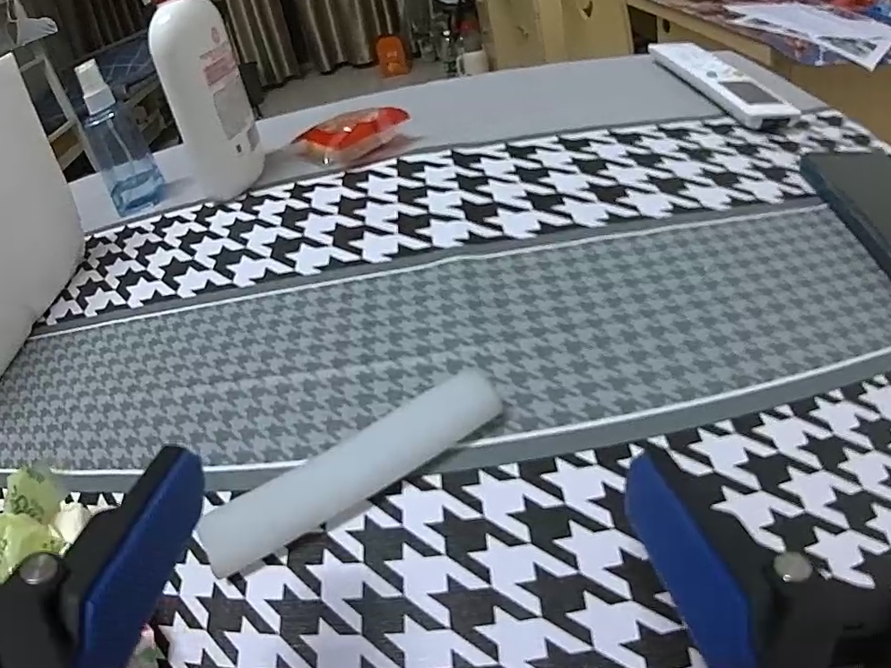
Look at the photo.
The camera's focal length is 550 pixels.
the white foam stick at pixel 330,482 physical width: 1.9 cm
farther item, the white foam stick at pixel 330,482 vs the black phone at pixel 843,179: the black phone
